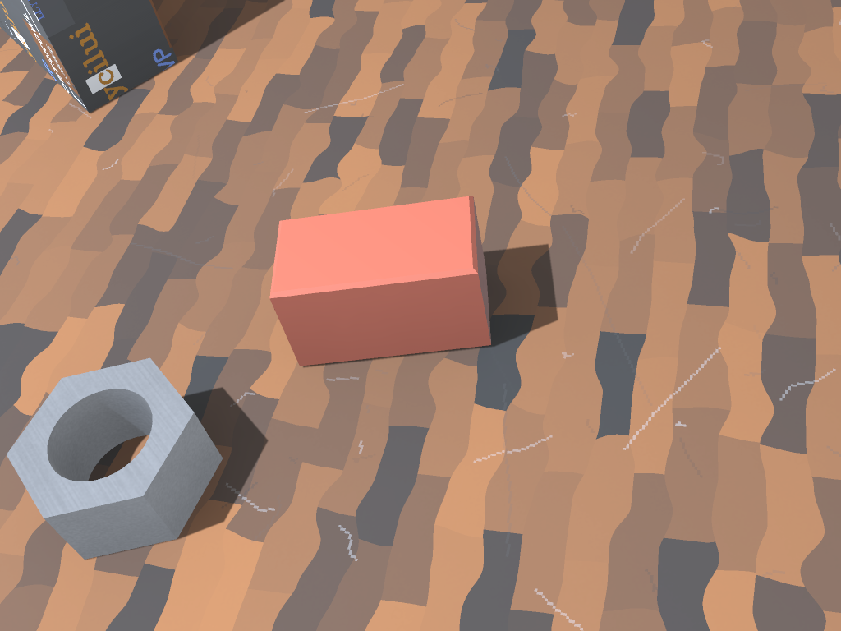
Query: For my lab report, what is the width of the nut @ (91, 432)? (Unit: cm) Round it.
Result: ~4 centimeters
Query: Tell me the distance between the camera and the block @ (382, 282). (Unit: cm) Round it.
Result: ~22 centimeters
